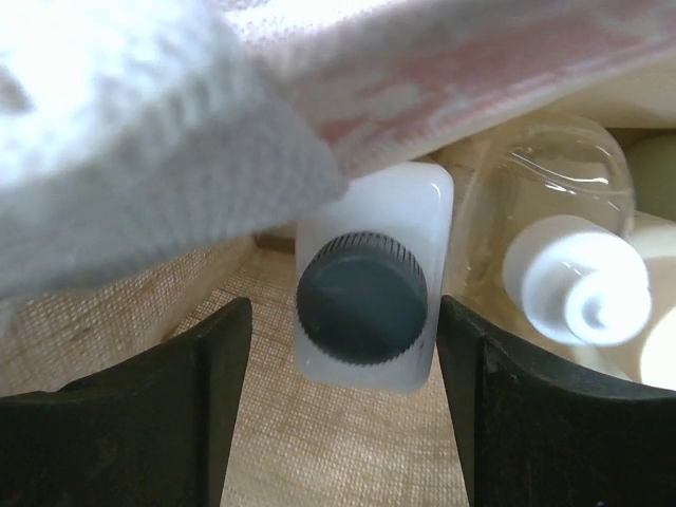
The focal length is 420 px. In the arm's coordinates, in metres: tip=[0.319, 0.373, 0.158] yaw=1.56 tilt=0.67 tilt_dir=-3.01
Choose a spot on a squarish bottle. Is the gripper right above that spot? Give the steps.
Squarish bottle: at (370, 211)
Where the gripper would land: (341, 303)
Offset right in the image: about 0.012 m
Offset up in the image: about 0.036 m
Image right, in the arm's axes = (cos(yaw), sin(yaw)) = (cos(1.56), sin(1.56)) = (0.011, 1.000)
Image up, in the arm's axes = (-sin(yaw), cos(yaw)) = (-1.000, 0.011)
Move = offset right * image right + offset up * image up = 0.012 * (0.011, 1.000) + 0.036 * (-1.000, 0.011) = (-0.036, 0.012) m
Goal = tip + move = (0.319, 0.373) + (-0.036, 0.012) = (0.283, 0.385) m
Distance to move = sqrt((-0.036)^2 + 0.012^2) = 0.038 m
Lined up (within 0.02 m)? 0.038 >= 0.02, so no
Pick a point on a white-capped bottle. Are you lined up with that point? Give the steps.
White-capped bottle: at (576, 280)
Where the gripper would land: (341, 303)
Offset right in the image: about 0.060 m
Offset up in the image: about 0.024 m
Image right, in the arm's axes = (cos(yaw), sin(yaw)) = (cos(1.56), sin(1.56)) = (0.011, 1.000)
Image up, in the arm's axes = (-sin(yaw), cos(yaw)) = (-1.000, 0.011)
Move = offset right * image right + offset up * image up = 0.060 * (0.011, 1.000) + 0.024 * (-1.000, 0.011) = (-0.023, 0.060) m
Goal = tip + move = (0.319, 0.373) + (-0.023, 0.060) = (0.296, 0.433) m
Distance to move = sqrt((-0.023)^2 + 0.060^2) = 0.064 m
Lined up (within 0.02 m)? 0.064 >= 0.02, so no
